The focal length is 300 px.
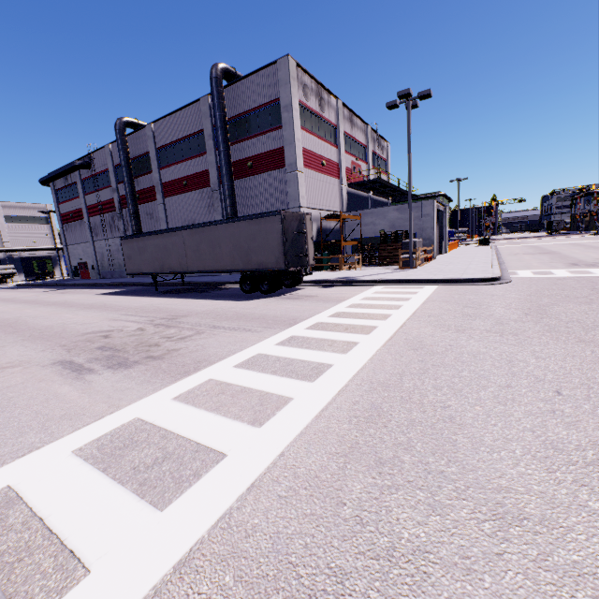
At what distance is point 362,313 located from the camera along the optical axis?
31.8 feet

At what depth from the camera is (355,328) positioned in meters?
8.06

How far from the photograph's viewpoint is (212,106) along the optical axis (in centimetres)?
2255

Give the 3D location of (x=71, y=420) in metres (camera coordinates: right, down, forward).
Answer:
(-3.40, 1.81, 4.46)

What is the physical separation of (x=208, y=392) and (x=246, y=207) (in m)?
22.2

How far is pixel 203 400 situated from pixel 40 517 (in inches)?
86.9

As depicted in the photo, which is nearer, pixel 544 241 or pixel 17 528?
pixel 17 528

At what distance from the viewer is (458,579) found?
6.56ft

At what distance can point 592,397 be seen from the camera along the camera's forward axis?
396 cm

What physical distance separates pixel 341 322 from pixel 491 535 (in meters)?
6.58

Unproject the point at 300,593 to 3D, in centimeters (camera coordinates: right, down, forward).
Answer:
(1, 196, 199)

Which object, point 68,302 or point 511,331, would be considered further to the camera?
point 68,302

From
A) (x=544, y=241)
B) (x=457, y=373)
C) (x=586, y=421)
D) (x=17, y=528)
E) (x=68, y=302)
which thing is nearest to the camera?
(x=17, y=528)

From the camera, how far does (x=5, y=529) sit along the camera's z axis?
268 cm

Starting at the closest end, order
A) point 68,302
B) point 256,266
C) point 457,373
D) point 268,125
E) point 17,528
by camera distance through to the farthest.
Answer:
point 17,528
point 457,373
point 256,266
point 68,302
point 268,125

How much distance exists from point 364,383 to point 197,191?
90.2 feet

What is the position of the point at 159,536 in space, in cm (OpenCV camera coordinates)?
(-116, 197, 249)

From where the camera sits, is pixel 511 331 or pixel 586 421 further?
pixel 511 331

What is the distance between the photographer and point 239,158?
24.5 meters

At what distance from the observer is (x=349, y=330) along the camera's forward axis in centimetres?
785

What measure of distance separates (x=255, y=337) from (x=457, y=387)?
4.95 m

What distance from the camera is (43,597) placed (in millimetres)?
2100

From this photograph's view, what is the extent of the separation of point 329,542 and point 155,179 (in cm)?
3441
